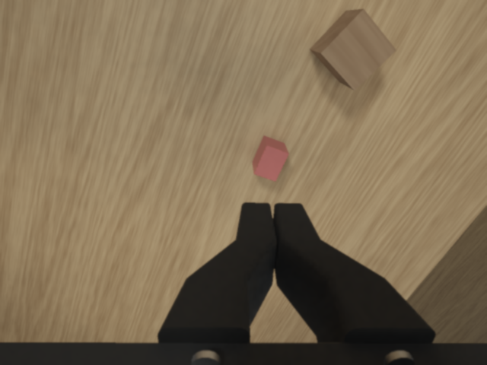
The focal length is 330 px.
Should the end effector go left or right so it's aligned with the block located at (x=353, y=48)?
right
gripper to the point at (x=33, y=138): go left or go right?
left
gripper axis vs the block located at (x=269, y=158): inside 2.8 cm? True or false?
false
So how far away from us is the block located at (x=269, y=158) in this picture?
28.3 cm
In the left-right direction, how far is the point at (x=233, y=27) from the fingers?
1.3 cm left
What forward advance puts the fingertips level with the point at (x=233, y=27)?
20.0 cm
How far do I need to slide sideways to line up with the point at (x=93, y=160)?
14.8 cm left
